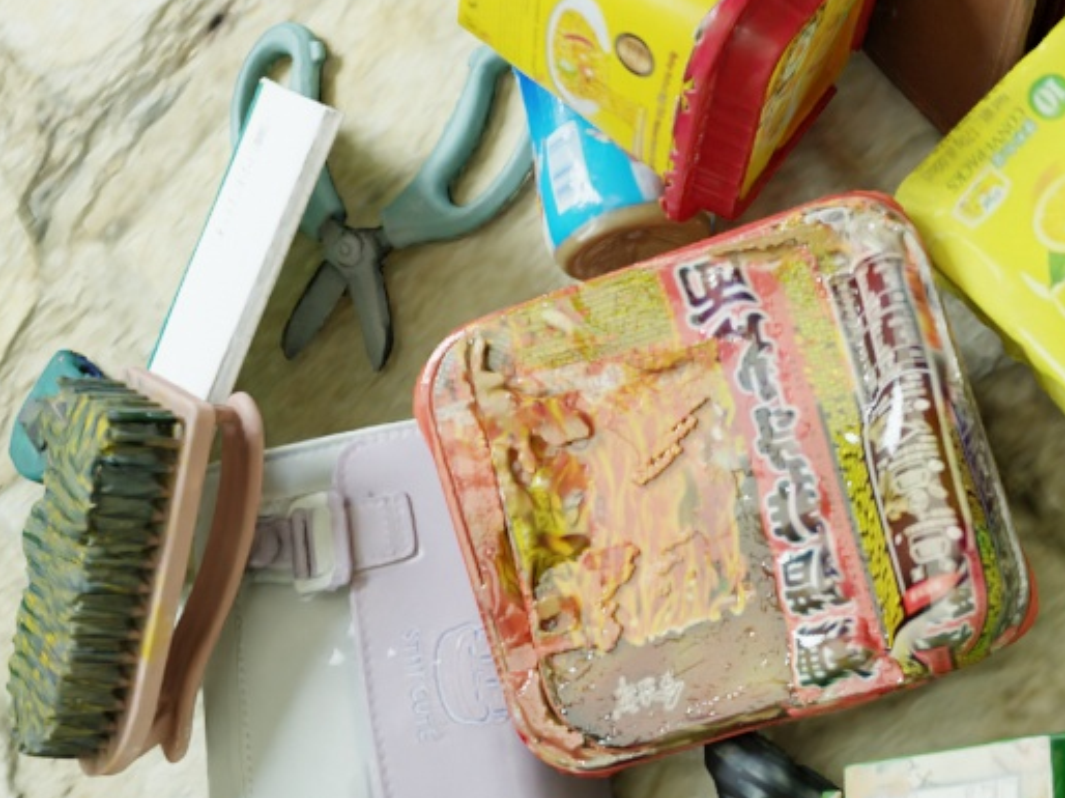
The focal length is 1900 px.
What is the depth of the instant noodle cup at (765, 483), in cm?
65.9
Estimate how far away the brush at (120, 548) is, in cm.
67.2
